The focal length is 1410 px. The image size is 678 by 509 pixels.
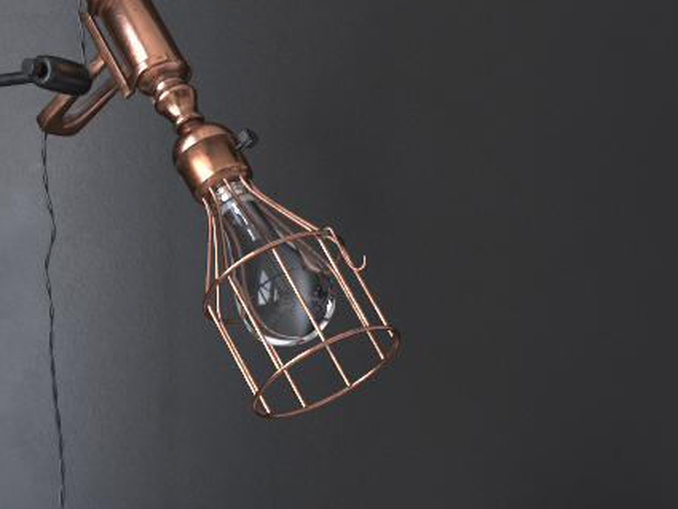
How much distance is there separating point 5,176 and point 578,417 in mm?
1027

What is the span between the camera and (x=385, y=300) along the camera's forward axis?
2355mm

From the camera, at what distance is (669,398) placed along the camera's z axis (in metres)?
2.28

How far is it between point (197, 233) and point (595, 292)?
67 centimetres

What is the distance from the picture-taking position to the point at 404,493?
2.33 meters

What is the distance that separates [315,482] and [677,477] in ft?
1.97

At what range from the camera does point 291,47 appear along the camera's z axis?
94.8 inches

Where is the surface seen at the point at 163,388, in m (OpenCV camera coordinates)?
(-0.29, 0.22, 2.39)

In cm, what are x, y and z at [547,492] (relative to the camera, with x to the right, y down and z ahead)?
(34, 39, 230)

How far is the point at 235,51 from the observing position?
2.42 meters

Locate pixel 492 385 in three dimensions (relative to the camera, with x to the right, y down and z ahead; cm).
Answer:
(25, 21, 232)

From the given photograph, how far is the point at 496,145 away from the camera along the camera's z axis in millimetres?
2352

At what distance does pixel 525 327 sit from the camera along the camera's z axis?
7.62ft

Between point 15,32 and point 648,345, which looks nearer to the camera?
point 648,345

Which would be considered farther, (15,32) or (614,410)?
(15,32)

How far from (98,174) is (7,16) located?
30cm

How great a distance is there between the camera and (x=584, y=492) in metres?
2.29

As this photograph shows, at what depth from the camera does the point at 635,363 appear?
229 cm

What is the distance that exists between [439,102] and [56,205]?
0.66 meters

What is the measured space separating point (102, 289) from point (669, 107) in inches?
38.7
